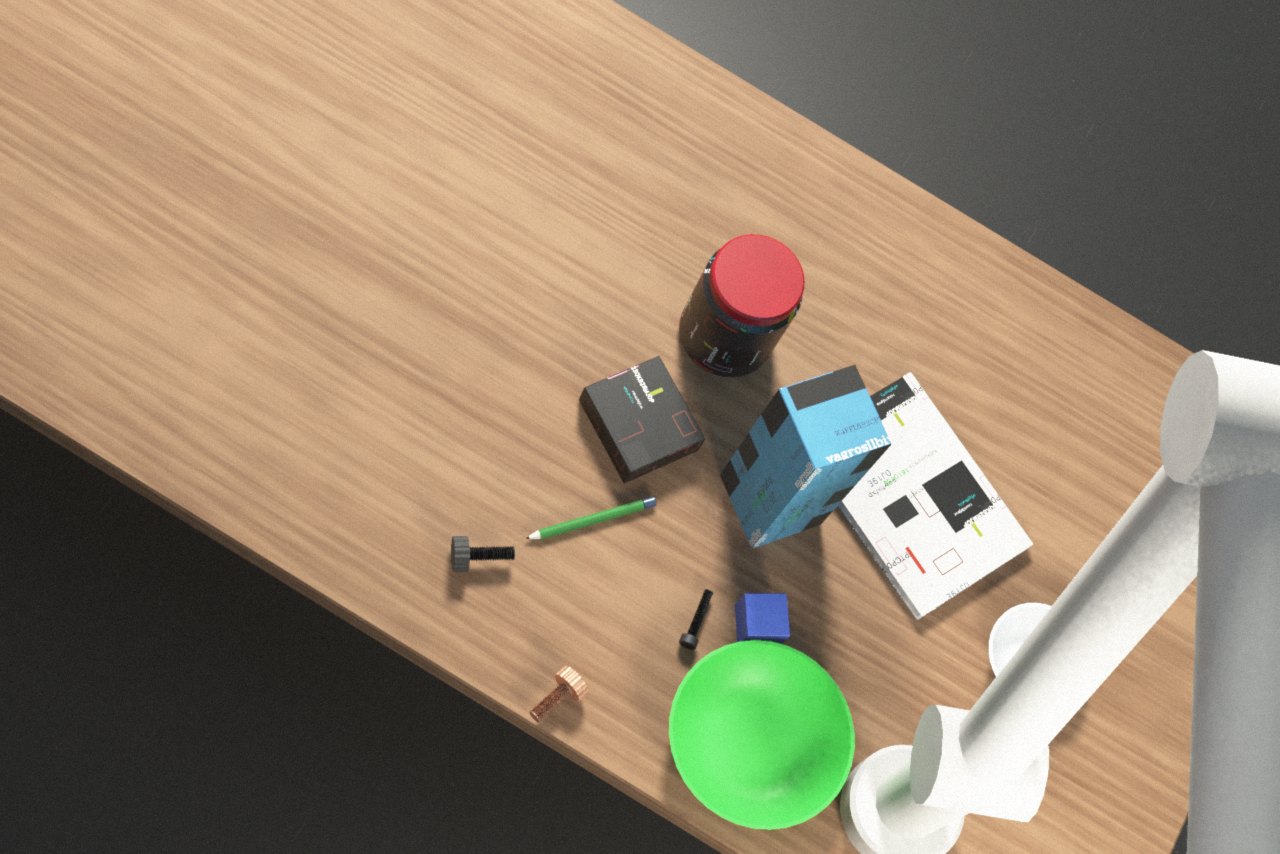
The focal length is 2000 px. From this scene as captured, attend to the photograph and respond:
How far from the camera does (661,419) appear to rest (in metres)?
1.674

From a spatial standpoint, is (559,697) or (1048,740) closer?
(1048,740)

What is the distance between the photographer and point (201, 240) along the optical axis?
168.3cm

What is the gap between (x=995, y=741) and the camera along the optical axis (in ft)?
4.490

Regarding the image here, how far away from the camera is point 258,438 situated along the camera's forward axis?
1630 mm

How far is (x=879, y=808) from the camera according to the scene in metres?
1.576

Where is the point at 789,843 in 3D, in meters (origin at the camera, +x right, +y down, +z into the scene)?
(0.119, 0.332, 1.595)

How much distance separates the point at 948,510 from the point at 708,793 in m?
0.332

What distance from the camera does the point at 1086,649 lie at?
1.253 metres

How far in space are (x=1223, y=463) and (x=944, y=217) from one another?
2.617 ft

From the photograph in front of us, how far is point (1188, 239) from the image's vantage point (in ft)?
8.569

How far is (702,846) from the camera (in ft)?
7.213

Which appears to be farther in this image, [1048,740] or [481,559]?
[481,559]

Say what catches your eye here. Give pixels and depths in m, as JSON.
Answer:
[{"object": "cube", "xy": [762, 618], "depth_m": 1.621}]

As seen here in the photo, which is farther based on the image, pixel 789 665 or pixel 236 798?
pixel 236 798

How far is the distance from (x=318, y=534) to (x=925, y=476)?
0.519 m

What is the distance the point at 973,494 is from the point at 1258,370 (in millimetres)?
655

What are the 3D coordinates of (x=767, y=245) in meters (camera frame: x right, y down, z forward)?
(0.105, -0.150, 1.648)
